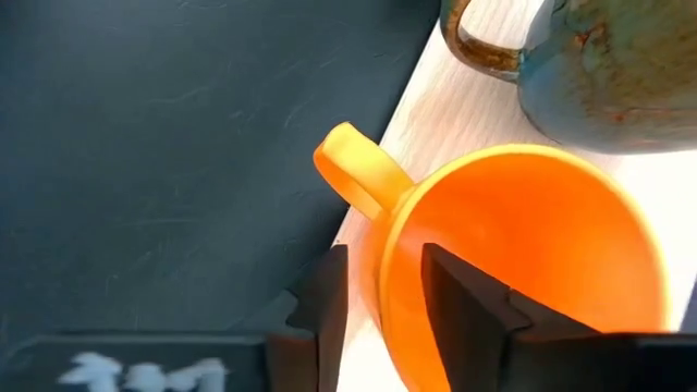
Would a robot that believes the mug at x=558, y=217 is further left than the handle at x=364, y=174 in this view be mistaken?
yes
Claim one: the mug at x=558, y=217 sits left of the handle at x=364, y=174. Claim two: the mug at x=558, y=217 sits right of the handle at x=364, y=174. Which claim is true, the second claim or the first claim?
the second claim
